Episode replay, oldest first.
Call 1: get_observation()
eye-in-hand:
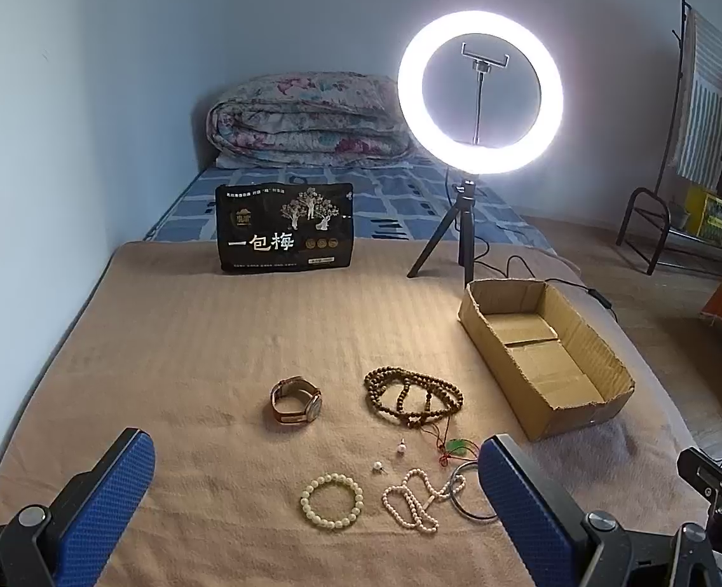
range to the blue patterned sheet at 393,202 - 107.9 centimetres.
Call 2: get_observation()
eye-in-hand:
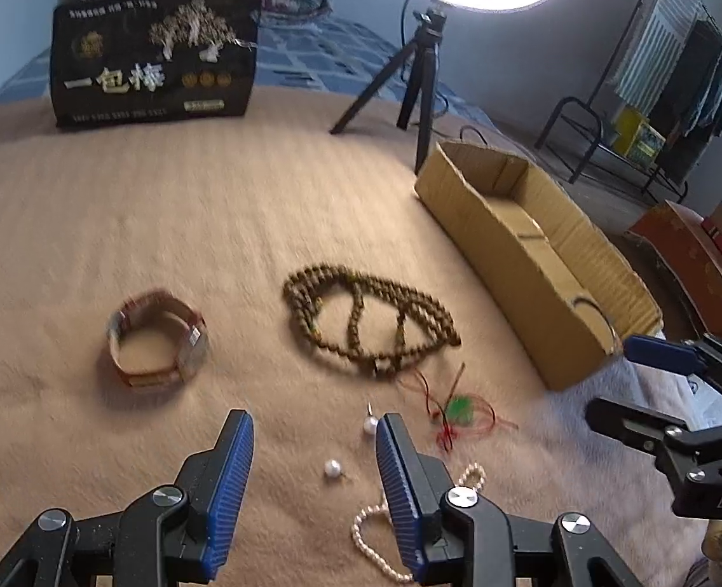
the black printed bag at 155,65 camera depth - 33.2 centimetres.
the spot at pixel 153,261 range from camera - 24.8 centimetres.
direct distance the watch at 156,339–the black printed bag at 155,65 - 32.0 centimetres.
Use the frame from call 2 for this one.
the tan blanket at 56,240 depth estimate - 22.9 centimetres.
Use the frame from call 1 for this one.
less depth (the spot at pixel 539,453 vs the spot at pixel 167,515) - The spot at pixel 167,515.
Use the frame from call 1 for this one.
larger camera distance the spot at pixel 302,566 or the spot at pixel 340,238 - The spot at pixel 340,238.
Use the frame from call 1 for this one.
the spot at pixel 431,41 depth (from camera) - 47.6 centimetres.
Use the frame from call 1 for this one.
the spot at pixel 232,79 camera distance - 145.9 centimetres.
